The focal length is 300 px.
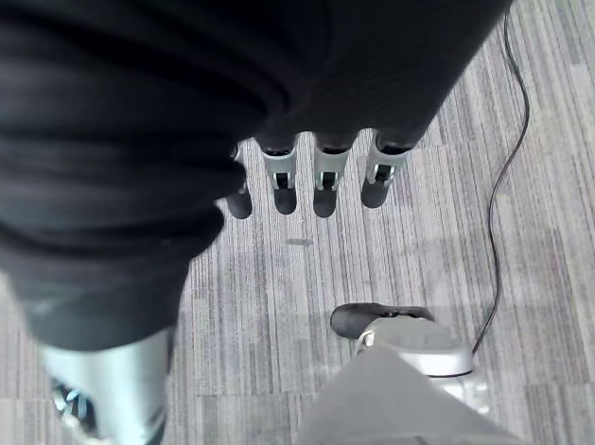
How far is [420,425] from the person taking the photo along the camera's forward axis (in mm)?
145

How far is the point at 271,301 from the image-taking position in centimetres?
59.5

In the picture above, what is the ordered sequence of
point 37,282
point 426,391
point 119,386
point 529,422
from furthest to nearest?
point 529,422, point 426,391, point 119,386, point 37,282

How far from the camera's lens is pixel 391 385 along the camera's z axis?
19.4 cm

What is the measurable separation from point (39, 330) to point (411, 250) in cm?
59.5

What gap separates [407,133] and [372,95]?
0.053 meters

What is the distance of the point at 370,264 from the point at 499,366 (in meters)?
0.297

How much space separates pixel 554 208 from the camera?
57.7 cm

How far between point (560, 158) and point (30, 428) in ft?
4.202

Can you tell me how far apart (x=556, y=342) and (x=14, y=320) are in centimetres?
115.9

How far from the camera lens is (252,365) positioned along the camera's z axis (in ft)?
1.920

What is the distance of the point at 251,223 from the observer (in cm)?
61.9

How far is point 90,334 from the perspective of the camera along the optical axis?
2.36 inches

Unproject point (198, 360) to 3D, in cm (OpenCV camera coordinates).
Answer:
(-20.8, 28.9, 60.4)

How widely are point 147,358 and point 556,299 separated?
702mm

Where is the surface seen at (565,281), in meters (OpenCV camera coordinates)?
(0.485, 0.107, 0.558)

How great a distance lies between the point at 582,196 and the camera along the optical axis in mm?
572

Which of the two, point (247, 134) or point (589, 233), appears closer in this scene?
point (247, 134)

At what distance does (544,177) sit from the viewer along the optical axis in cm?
58.7

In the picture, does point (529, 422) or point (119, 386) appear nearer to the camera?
point (119, 386)

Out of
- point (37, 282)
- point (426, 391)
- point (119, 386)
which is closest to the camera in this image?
point (37, 282)

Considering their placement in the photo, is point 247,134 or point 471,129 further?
point 471,129

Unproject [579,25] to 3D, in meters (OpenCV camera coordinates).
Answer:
(0.551, -0.385, 0.610)
